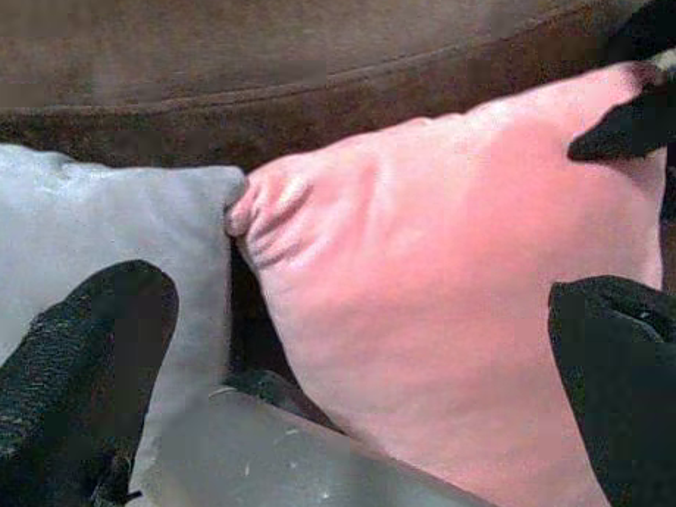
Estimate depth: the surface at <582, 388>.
0.094 m
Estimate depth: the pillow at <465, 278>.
0.333 m
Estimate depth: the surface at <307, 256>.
0.331 m
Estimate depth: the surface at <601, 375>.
0.088 m
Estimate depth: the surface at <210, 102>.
0.330 m
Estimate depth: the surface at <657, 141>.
0.312 m
